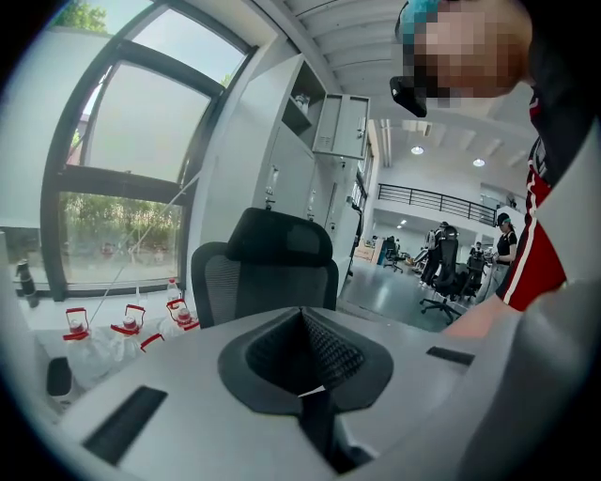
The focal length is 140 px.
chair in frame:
YES
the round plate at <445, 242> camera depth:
Can't see any round plate
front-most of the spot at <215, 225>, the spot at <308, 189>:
The spot at <215, 225>
